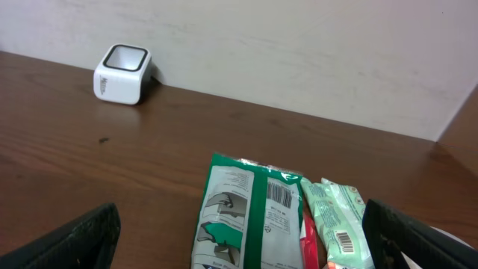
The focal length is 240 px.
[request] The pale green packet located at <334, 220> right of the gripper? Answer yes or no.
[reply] yes
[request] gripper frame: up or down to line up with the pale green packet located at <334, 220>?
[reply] down
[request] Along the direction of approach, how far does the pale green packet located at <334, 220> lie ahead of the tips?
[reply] 16.1 centimetres
